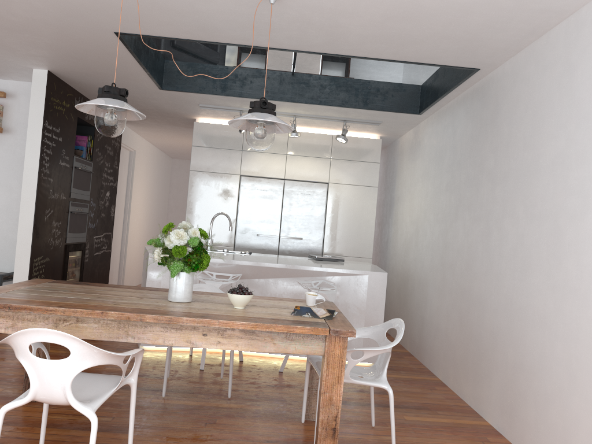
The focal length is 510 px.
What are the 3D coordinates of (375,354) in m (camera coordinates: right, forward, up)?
(0.43, 2.77, -0.72)

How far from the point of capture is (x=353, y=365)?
2.75 metres

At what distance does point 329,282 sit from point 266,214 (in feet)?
7.20

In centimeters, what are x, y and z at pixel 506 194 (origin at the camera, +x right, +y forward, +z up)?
(143, 348, 19)

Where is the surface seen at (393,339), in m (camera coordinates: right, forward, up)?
(1.16, 6.08, -1.39)

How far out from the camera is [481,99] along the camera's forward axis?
4046 mm

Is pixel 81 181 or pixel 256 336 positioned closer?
pixel 256 336

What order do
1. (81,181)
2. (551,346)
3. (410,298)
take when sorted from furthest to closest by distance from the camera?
(81,181) → (410,298) → (551,346)

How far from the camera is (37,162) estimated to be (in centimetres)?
488

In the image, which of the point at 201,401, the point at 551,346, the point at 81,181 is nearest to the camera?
the point at 551,346

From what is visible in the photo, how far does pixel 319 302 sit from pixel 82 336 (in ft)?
4.79

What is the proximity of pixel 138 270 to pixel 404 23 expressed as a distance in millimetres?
7044

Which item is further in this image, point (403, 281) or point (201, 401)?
point (403, 281)

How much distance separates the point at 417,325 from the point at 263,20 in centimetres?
338

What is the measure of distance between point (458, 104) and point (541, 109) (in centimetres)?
151

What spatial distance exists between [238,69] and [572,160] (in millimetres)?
3498

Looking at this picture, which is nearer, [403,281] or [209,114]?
[403,281]

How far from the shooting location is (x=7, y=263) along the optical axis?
5.37 metres

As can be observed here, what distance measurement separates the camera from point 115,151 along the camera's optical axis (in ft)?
23.3

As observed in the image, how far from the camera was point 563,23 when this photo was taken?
9.62ft

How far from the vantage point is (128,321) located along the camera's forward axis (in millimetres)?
2404

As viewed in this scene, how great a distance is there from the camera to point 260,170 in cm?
649

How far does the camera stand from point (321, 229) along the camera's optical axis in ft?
21.4
